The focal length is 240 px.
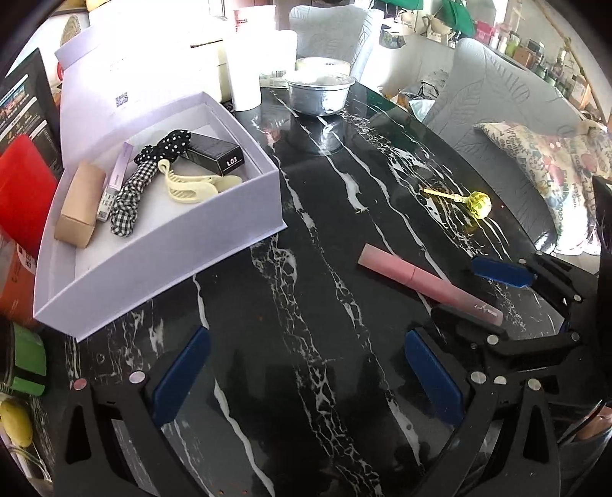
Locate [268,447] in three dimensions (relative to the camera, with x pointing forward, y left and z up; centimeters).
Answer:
(10.7, 2.2, -11.4)

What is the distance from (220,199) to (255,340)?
0.294 feet

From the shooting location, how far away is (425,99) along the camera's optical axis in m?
1.302

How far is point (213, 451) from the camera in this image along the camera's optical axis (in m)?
0.102

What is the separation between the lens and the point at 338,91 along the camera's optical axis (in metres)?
0.238

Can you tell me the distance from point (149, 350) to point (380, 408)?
0.530 ft

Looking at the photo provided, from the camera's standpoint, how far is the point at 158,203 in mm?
193

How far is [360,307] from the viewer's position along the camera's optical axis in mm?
154

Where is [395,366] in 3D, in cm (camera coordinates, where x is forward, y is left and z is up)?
(13.4, -5.9, -7.0)

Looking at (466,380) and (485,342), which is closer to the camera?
(466,380)

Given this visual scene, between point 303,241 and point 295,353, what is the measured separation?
83 mm

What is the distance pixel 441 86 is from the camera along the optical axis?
3.972 feet

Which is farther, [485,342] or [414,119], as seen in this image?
[414,119]

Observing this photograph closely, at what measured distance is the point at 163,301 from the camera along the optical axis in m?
0.152

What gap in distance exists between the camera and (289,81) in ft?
0.768

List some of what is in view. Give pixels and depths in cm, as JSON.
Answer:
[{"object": "white roll", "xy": [245, 82], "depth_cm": 26.0}, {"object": "open lilac box", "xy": [214, 237], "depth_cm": 14.9}, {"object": "metal bowl", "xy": [319, 94], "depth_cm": 23.9}]

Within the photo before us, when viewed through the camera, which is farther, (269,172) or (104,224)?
(104,224)

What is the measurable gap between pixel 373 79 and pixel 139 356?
2.295 metres
